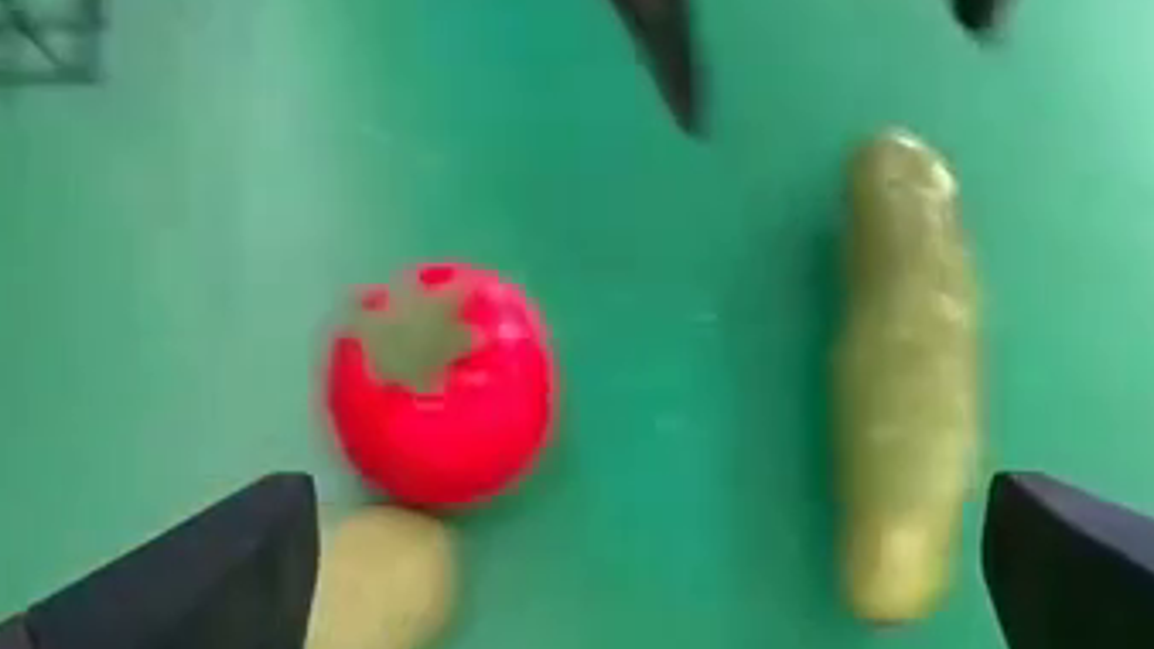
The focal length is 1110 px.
3D distance between the red tomato at pixel (438, 391) and the pale yellow-green round fruit at pixel (387, 585) (inches)	2
camera-to-red tomato at pixel (438, 391) distance (inches)	12
